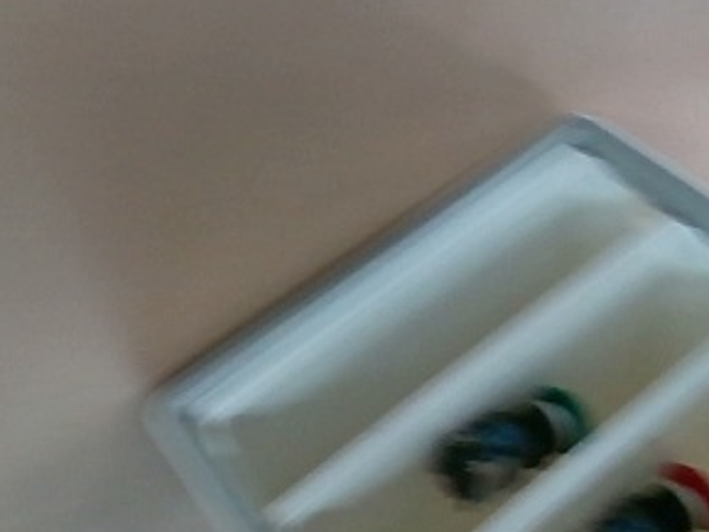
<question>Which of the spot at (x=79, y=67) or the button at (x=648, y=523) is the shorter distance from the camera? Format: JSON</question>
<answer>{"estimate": "spot at (x=79, y=67)"}</answer>
